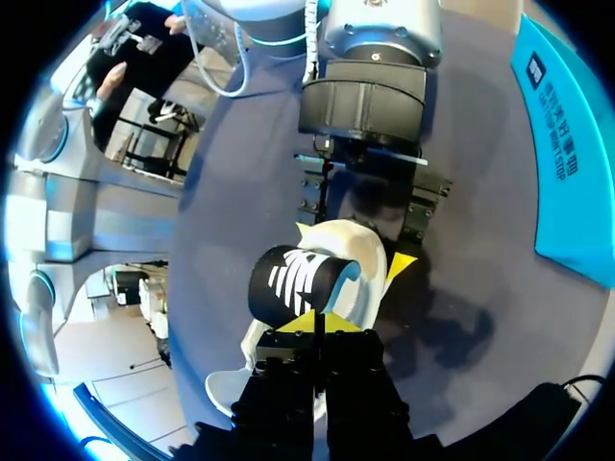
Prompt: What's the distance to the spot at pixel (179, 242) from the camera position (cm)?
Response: 36.8 cm

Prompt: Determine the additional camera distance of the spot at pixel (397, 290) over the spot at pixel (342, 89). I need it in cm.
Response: 13.9 cm

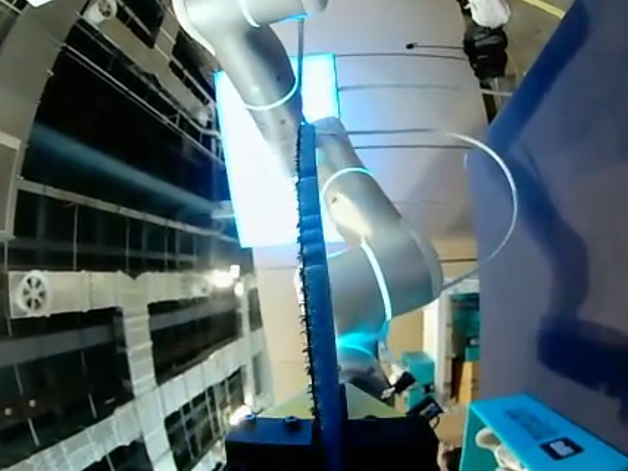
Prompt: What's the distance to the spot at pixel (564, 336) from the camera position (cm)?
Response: 38.5 cm

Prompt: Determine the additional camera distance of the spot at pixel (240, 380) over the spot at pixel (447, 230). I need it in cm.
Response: 470.1 cm

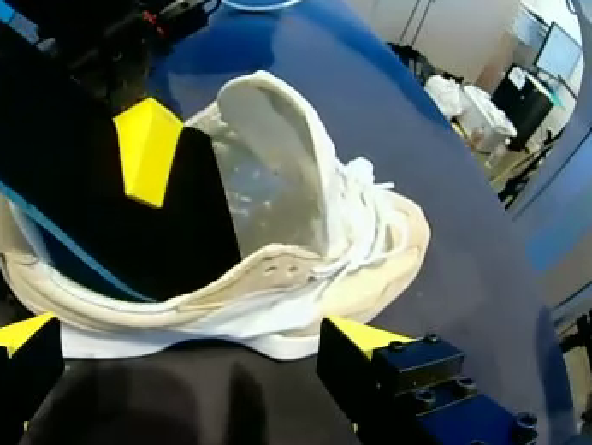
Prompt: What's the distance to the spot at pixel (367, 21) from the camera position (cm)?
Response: 213.6 cm

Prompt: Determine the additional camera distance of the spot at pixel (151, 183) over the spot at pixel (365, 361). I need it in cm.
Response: 3.7 cm

